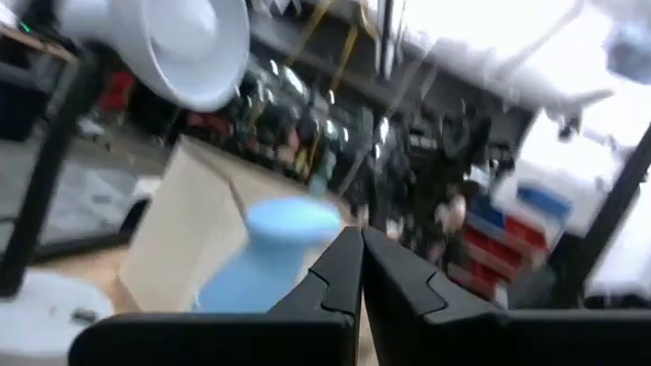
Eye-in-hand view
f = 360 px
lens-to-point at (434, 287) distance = 6.7 cm
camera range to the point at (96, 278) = 47.6 cm
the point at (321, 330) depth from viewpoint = 3.5 cm
